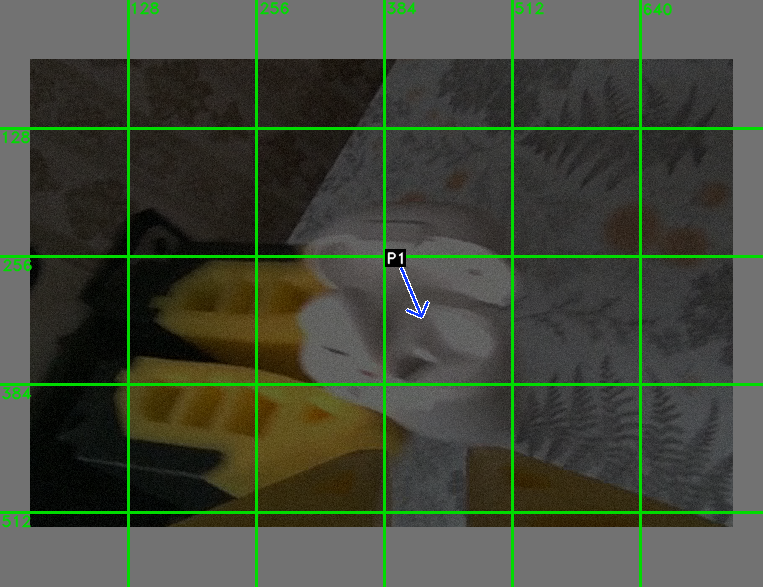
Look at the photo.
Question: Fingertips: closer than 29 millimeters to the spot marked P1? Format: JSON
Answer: {"result": false}

